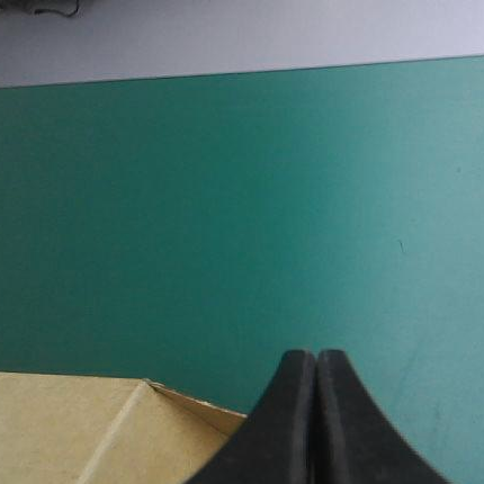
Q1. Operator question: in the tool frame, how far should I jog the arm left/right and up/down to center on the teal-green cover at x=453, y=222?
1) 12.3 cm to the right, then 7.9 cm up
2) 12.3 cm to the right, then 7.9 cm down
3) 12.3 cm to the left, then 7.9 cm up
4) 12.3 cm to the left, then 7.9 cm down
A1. 2)

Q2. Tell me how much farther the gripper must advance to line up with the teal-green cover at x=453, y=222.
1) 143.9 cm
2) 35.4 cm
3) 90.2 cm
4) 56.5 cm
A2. 2)

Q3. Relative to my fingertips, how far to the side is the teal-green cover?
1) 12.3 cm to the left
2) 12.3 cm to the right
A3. 2)

